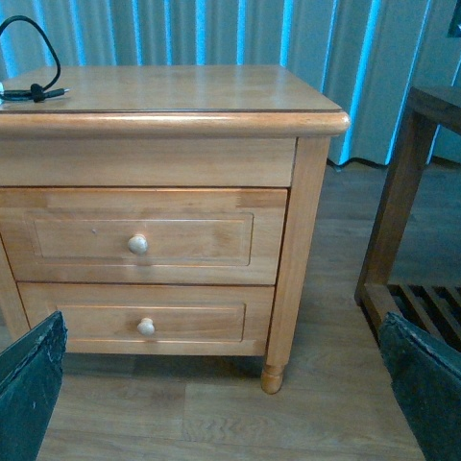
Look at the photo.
Operator: How far are the pincers' tips from the drawer @ [204, 235] (inches)?
Robot: 15.5 inches
